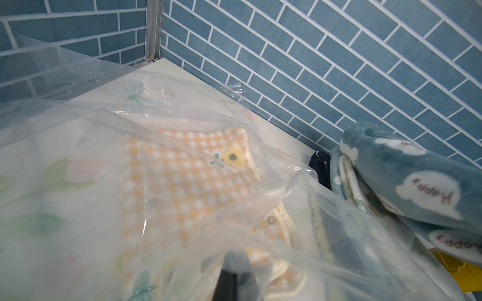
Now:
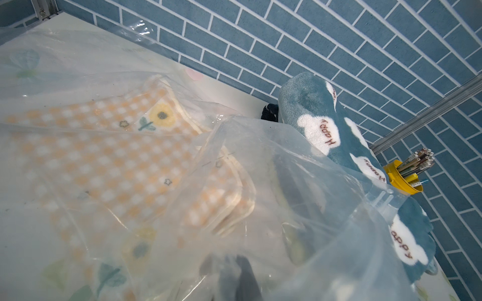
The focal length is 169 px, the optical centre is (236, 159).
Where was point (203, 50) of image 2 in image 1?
[262, 96]
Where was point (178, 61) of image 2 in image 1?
[237, 101]
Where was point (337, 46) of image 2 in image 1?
[394, 109]
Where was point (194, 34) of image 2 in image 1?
[257, 83]
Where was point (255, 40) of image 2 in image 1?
[311, 94]
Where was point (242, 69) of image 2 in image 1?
[293, 116]
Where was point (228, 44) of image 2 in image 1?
[285, 94]
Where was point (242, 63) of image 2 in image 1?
[294, 111]
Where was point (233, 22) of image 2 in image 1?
[294, 78]
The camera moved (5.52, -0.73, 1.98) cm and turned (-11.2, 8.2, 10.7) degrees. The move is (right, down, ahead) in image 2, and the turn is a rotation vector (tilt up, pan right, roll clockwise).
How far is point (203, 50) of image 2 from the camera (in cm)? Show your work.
Same point in image 1: (262, 96)
Lens distortion: small, but non-square pixels can throw off triangulation
Depth ≈ 47.8 cm
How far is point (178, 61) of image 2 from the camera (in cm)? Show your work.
Same point in image 1: (237, 101)
Lens distortion: small, but non-square pixels can throw off triangulation
Depth ≈ 49.8 cm
